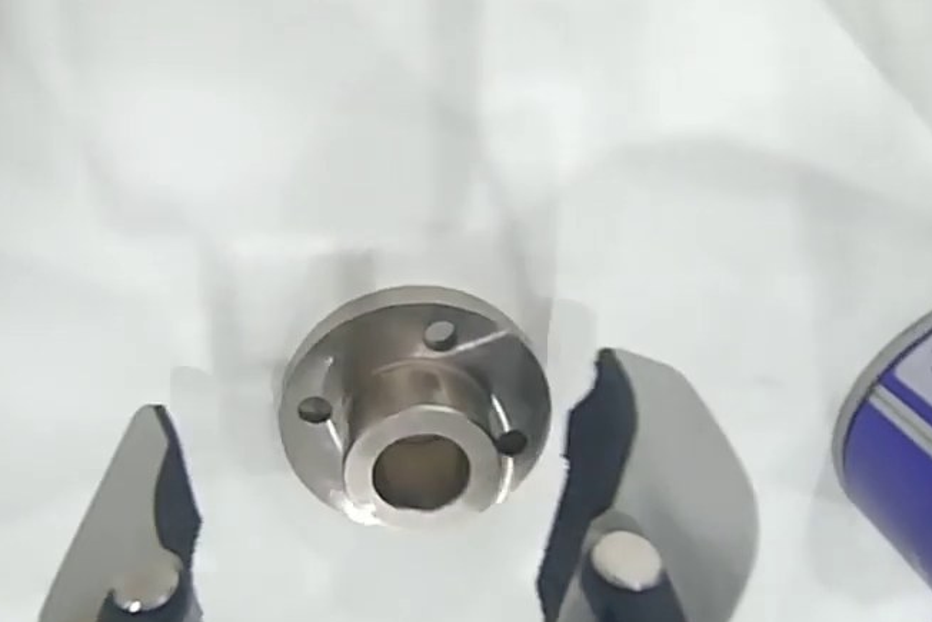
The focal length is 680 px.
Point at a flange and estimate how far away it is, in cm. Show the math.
Pixel: (415, 431)
Endpoints: (277, 418), (549, 389)
Size in pixels = √((549 − 277)² + (418 − 389)²) = 274 px
Real size ≈ 5.4 cm
Depth = focal length × real size / size in pixels = 680 × 5.4 / 274 = 13.4 cm
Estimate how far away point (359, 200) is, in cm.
12.2
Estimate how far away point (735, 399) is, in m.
0.15
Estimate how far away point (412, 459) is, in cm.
13.3
